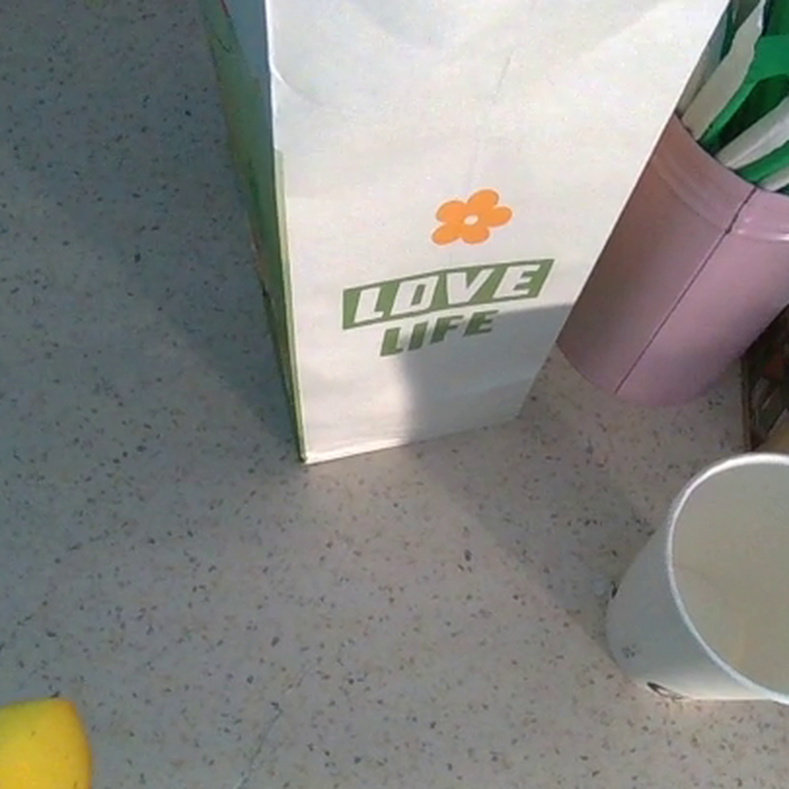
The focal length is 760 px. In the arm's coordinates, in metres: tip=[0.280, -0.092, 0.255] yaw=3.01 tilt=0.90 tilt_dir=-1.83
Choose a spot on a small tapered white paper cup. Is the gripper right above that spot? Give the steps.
Small tapered white paper cup: at (762, 585)
Where the gripper would land: (373, 782)
Gap right in the image ≈ 0.167 m
Gap up in the image ≈ 0.082 m
Image right, in the arm's axes = (cos(yaw), sin(yaw)) = (cos(3.01), sin(3.01)) = (-0.991, 0.131)
Image up, in the arm's axes = (-sin(yaw), cos(yaw)) = (-0.131, -0.991)
Move = gap right × image right + gap up × image up = 0.167 × (-0.991, 0.131) + 0.082 × (-0.131, -0.991) = (-0.176, -0.059) m
Target = tip + move = (0.280, -0.092) + (-0.176, -0.059) = (0.104, -0.151) m
Length of the move = √((-0.176)² + (-0.059)²) = 0.186 m
Lined up (within 0.02 m)? 0.186 ≥ 0.02, so no
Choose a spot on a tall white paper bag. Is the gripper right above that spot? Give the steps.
Tall white paper bag: at (450, 195)
Where the gripper would land: (373, 782)
Gap right in the image ≈ 0.007 m
Gap up in the image ≈ 0.151 m
Image right, in the arm's axes = (cos(yaw), sin(yaw)) = (cos(3.01), sin(3.01)) = (-0.991, 0.131)
Image up, in the arm's axes = (-sin(yaw), cos(yaw)) = (-0.131, -0.991)
Move = gap right × image right + gap up × image up = 0.007 × (-0.991, 0.131) + 0.151 × (-0.131, -0.991) = (-0.027, -0.149) m
Target = tip + move = (0.280, -0.092) + (-0.027, -0.149) = (0.253, -0.241) m
Length of the move = √((-0.027)² + (-0.149)²) = 0.151 m
Lined up (within 0.02 m)? 0.151 ≥ 0.02, so no
